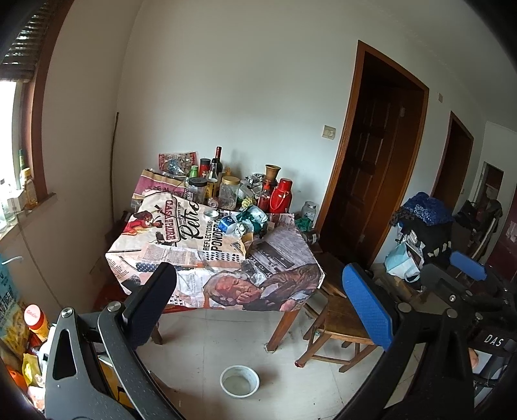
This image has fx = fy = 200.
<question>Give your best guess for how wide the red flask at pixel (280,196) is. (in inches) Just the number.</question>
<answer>4.0</answer>
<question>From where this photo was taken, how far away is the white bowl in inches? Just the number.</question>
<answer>28.7</answer>
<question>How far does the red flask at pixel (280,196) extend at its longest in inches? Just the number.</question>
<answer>6.8</answer>
